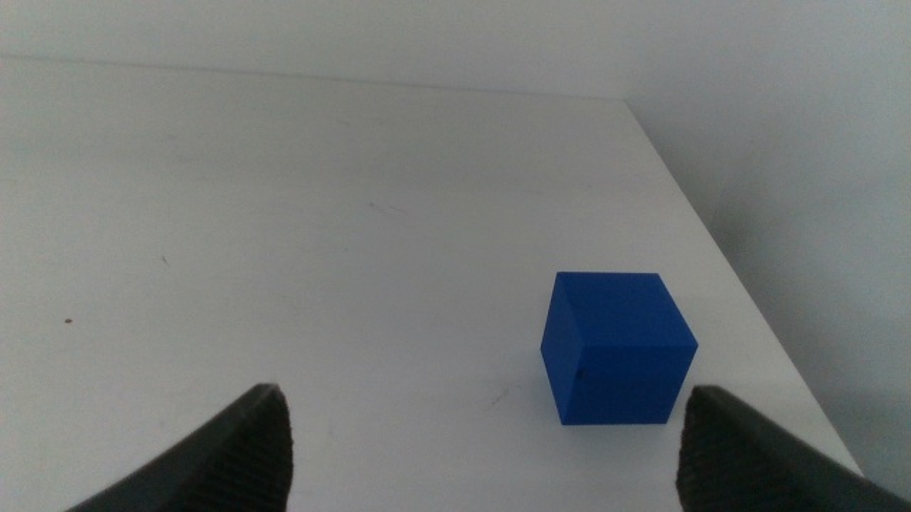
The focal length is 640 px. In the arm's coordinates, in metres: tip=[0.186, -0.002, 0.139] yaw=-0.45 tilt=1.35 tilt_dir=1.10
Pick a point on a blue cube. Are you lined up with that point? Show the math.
Blue cube: pixel (617, 346)
Going straight down, the gripper lands: below the picture
Error right in the picture ≈ 0.068 m
Error up in the picture ≈ 0.125 m
Picture right, in the arm's axes = (cos(yaw), sin(yaw)) = (cos(-0.45), sin(-0.45)) = (0.900, -0.435)
Picture up, in the arm's axes = (-sin(yaw), cos(yaw)) = (0.435, 0.900)
Move = error right × picture right + error up × picture up = 0.068 × (0.900, -0.435) + 0.125 × (0.435, 0.900) = (0.116, 0.083) m
Goal = tip + move = (0.186, -0.002) + (0.116, 0.083) = (0.302, 0.081) m
Length of the move = √(0.116² + 0.083²) = 0.143 m
Lined up (within 0.02 m)? 0.143 ≥ 0.02, so no
